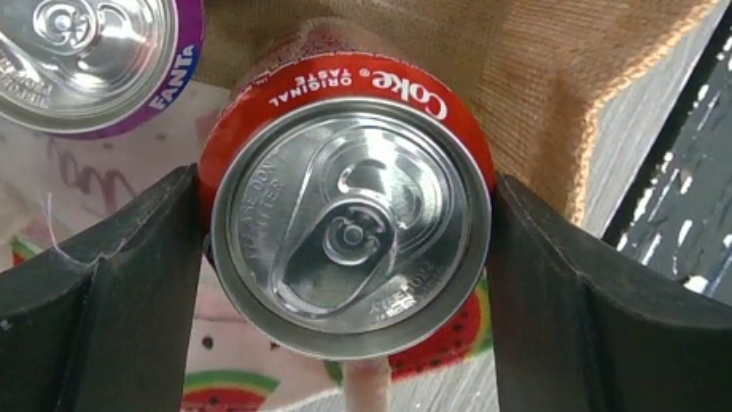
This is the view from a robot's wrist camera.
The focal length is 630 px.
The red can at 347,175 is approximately 2.3 inches in width.
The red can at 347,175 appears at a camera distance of 4.5 inches.
